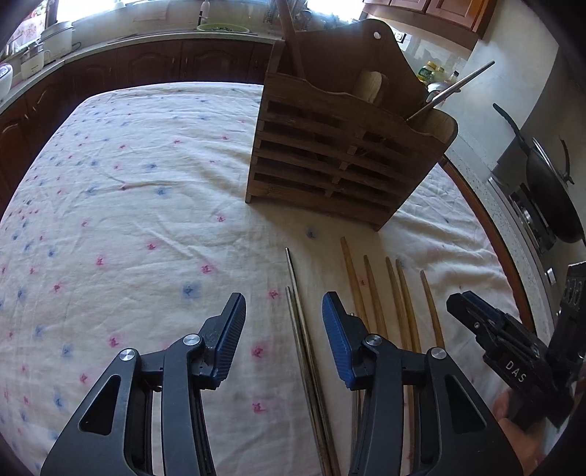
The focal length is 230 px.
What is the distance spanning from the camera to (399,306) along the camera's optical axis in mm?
174

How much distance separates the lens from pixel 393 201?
0.190m

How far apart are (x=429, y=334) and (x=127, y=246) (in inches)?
10.71

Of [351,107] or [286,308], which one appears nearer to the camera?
[351,107]

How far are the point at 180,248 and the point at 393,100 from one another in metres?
0.220

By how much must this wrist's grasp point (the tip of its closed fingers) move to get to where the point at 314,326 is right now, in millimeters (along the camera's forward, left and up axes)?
(20, -23, -25)

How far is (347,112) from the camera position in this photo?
12.7cm

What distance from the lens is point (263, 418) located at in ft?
0.349

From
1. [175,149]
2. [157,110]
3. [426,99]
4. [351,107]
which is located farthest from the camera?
[157,110]

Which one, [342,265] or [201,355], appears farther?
[342,265]

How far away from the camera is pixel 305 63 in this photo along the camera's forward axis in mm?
141

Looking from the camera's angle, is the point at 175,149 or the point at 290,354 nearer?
the point at 290,354

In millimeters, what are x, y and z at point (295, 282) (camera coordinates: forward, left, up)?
(165, -10, -31)

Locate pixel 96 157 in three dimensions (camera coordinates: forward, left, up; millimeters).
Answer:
(184, 215, 96)

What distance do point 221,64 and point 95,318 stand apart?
1.200 m

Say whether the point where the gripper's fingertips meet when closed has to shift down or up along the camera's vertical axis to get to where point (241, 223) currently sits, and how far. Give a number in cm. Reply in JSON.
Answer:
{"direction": "up", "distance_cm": 4.8}

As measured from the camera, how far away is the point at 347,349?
7.5 cm

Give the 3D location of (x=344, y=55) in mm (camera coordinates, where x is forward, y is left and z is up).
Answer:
(134, -52, 151)

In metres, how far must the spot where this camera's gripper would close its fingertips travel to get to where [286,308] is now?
0.026

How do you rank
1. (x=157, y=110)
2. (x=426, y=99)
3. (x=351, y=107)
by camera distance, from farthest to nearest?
(x=157, y=110) → (x=426, y=99) → (x=351, y=107)

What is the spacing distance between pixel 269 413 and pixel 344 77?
0.833 feet

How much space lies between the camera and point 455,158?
386mm

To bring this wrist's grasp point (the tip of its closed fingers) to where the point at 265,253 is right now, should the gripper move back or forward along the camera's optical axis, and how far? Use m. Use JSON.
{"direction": "forward", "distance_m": 0.043}

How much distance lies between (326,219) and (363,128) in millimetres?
96

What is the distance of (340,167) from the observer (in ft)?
0.541

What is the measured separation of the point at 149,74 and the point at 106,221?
3.762 ft

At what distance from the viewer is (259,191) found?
7.51 inches
